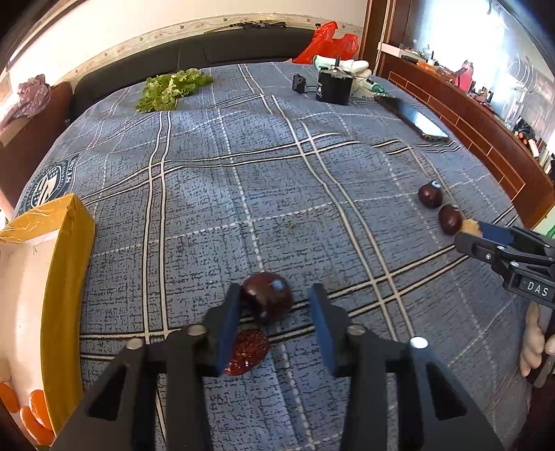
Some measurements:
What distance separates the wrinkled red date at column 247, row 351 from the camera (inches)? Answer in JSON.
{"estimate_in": 3.7}
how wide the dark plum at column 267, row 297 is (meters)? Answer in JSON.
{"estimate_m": 0.027}
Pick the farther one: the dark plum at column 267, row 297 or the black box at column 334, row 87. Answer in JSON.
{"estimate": "black box"}
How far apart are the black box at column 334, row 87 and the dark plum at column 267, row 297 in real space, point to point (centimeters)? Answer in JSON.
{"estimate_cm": 31.8}
